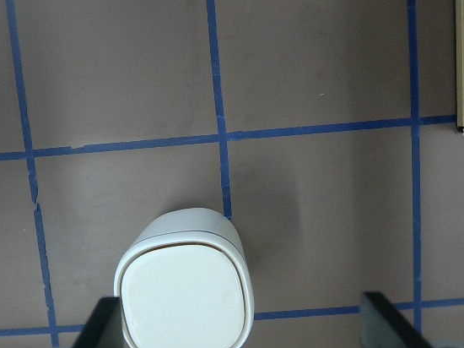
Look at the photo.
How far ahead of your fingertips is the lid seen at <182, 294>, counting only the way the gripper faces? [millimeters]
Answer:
About 197mm.
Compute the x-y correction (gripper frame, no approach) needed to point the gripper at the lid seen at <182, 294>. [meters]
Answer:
To line the gripper up with the lid seen at <182, 294> in its own frame, it should move 0.04m to the left and 0.08m down.
